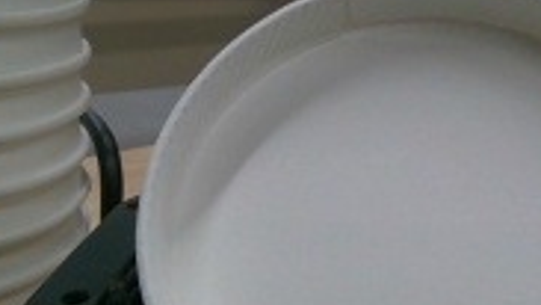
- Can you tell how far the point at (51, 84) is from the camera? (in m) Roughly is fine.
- 0.17 m
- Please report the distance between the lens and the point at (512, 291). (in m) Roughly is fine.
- 0.08 m
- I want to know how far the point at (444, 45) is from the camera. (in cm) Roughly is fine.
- 9 cm
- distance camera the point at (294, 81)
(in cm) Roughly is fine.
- 9 cm
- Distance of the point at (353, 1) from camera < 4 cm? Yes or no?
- no
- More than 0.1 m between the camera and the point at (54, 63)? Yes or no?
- yes
